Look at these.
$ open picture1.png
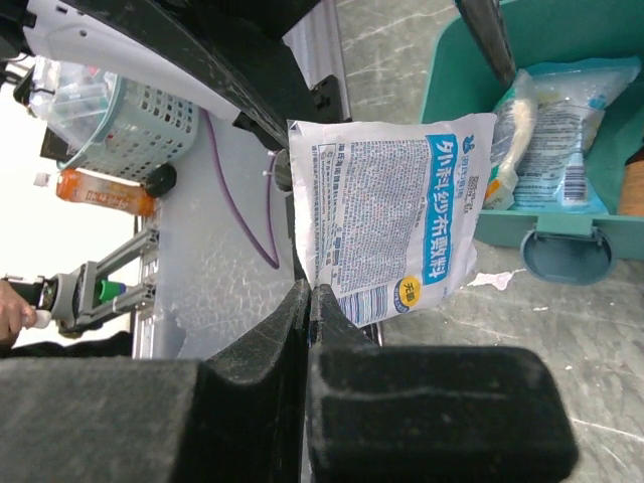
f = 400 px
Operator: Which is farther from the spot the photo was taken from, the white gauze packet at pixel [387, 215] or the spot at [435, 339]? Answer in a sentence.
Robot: My answer is the spot at [435, 339].
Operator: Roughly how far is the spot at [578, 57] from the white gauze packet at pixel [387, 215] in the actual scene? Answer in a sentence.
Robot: The distance is about 26.5cm.
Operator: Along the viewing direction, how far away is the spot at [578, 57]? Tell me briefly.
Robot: Close to 30.4cm.
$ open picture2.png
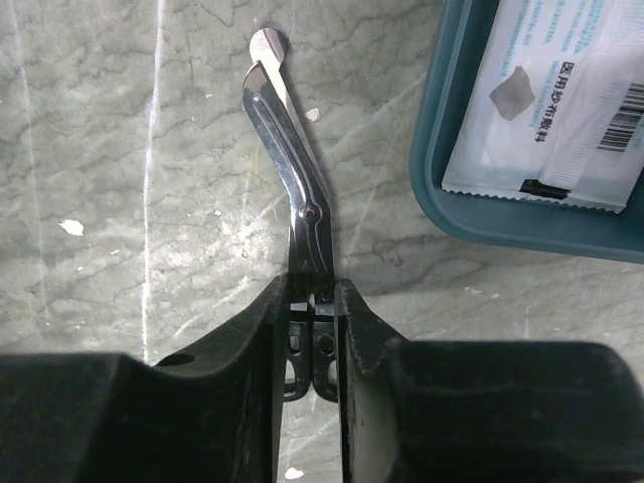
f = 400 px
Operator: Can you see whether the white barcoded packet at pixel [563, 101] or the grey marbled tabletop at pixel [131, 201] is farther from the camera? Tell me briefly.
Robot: The grey marbled tabletop, by depth.
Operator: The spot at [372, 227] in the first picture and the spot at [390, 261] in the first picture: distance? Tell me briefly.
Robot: About 1.9cm.
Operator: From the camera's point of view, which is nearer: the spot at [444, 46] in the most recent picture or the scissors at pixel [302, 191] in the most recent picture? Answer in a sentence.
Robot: The spot at [444, 46] in the most recent picture sits closer.
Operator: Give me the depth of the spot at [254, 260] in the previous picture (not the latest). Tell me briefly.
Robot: 58.2cm, roughly.
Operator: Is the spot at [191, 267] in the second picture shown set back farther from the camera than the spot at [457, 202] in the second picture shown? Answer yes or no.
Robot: Yes.
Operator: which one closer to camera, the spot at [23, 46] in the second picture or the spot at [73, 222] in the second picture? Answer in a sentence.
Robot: The spot at [23, 46] in the second picture is closer to the camera.
